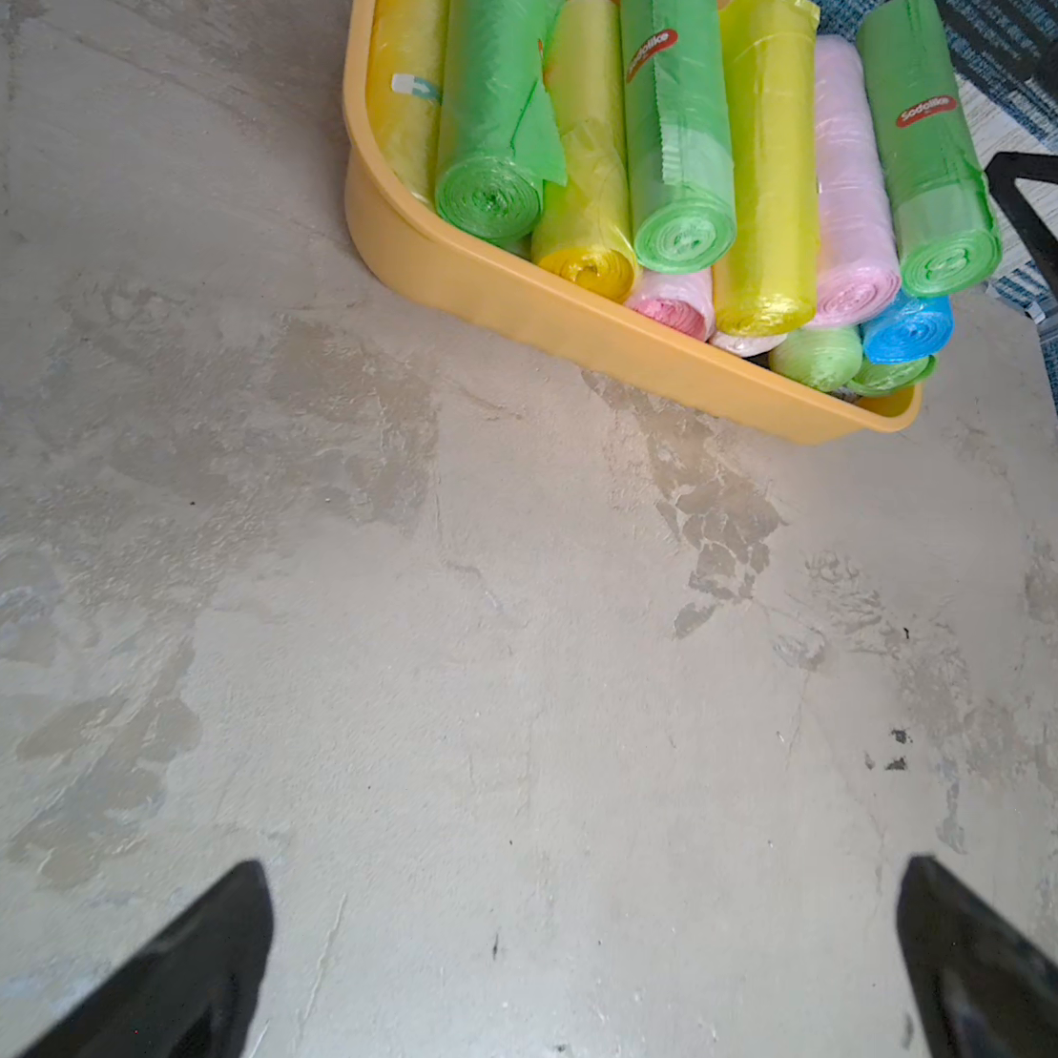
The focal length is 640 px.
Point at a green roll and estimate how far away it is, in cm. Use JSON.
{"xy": [679, 142], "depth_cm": 24.4}
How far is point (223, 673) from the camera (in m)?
0.227
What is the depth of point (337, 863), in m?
0.232
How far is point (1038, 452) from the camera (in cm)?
61.8
